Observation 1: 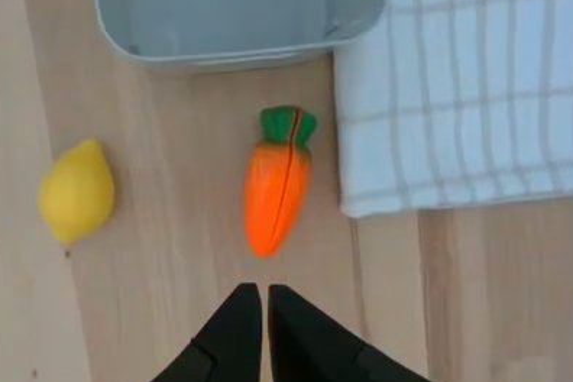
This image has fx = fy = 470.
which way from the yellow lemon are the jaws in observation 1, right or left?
right

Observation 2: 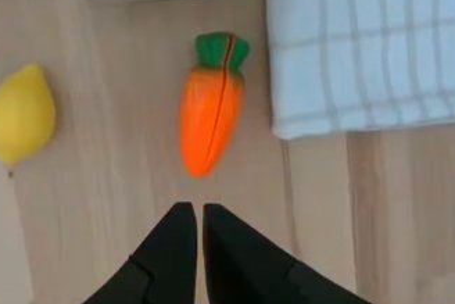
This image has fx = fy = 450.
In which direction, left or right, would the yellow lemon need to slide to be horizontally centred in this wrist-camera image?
right

